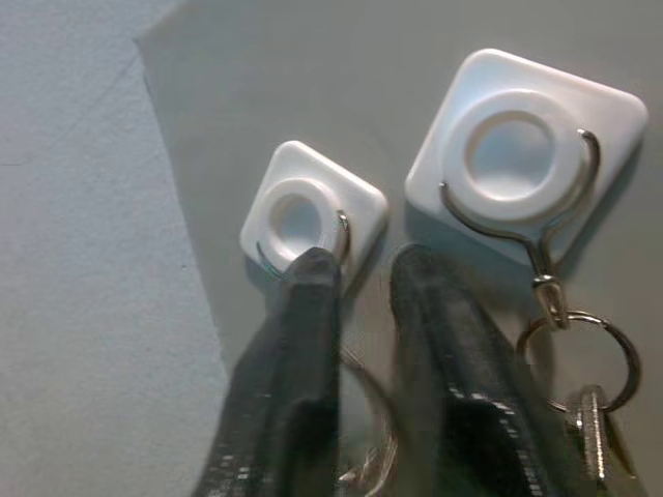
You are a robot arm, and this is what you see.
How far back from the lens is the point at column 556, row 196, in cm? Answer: 8.1 centimeters.
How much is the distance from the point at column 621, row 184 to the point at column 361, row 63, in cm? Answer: 6.7 centimeters.
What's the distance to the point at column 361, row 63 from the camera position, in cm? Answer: 11.0 centimeters.
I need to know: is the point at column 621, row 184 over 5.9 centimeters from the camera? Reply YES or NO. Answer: YES.
